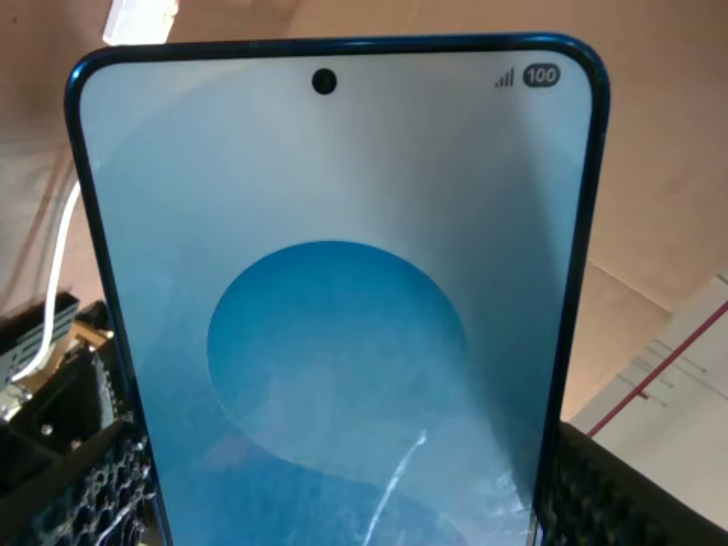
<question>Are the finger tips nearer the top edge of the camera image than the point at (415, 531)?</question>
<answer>Yes.</answer>
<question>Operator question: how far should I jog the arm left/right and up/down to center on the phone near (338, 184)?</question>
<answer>About 0.0 inches left and 2.0 inches up.</answer>
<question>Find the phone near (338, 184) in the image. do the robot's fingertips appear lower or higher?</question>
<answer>In the image, the robot's fingertips appear lower than the phone near (338, 184).</answer>
